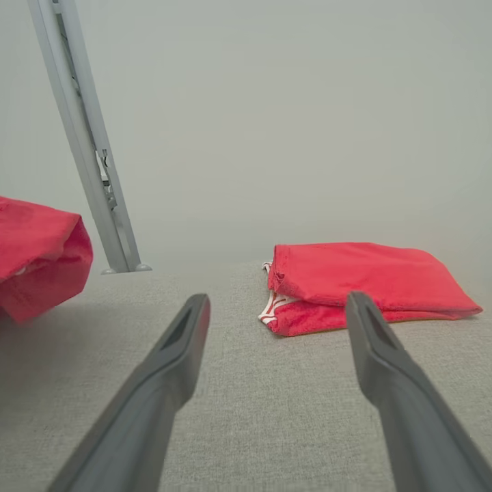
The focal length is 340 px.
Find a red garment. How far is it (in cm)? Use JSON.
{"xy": [317, 272], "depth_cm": 36.5}
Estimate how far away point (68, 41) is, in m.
0.592
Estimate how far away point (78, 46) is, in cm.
59.5
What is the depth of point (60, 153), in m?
0.663
